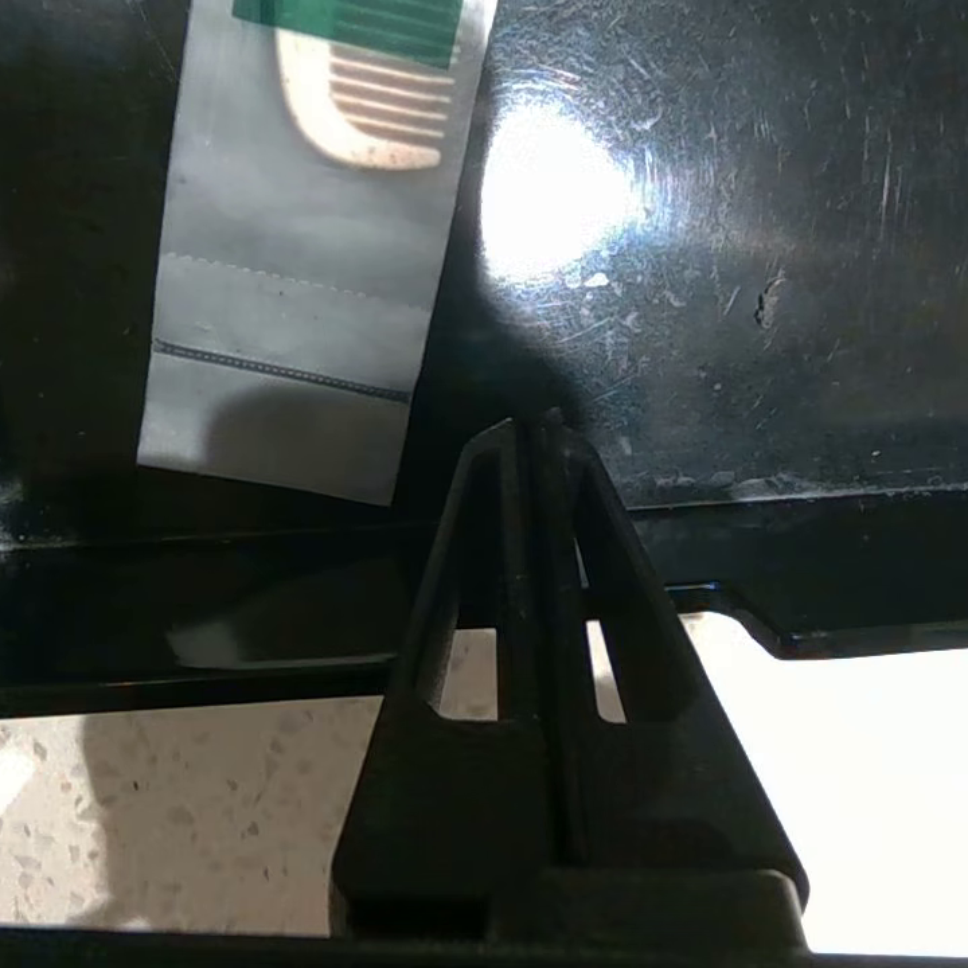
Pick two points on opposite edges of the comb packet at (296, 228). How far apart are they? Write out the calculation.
Actual span ~ 4.3 cm
Edges: (164, 206), (444, 254)
Span in the image = sqrt((444 - 164)**2 + (254 - 206)**2) = 284 px
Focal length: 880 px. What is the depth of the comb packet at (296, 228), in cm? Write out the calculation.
Distance from the camera = focal length * actual span / span in the image = 880 * 4.3 / 284 = 13.3 cm
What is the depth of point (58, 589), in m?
0.13
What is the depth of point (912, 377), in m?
0.14
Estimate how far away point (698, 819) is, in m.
0.07
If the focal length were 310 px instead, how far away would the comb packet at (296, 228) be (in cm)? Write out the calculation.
Distance from the camera = focal length * actual span / span in the image = 310 * 4.3 / 284 = 4.7 cm
